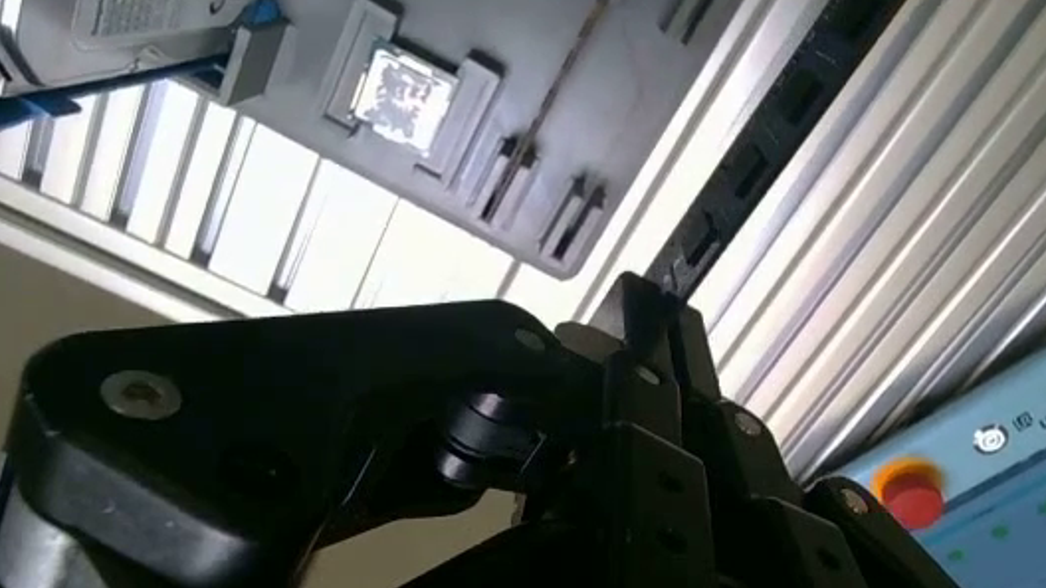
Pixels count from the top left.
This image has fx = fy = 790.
The processor chip — how wide is it in reality?
Answer: 3.7 cm.
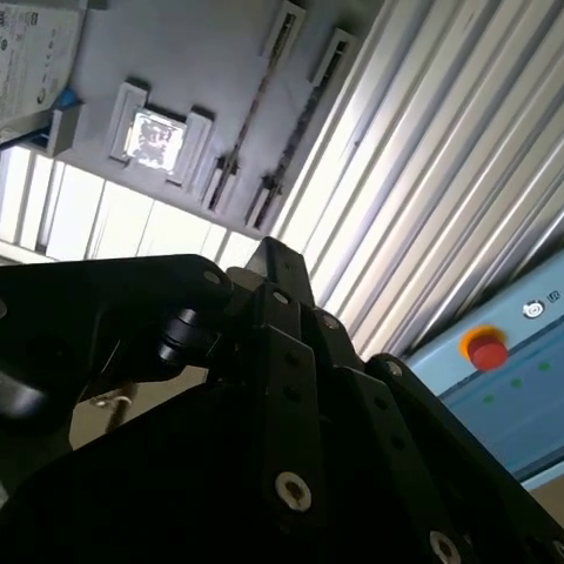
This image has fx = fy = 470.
The square silver processor chip — how wide is it in reality?
Answer: 3.7 cm.
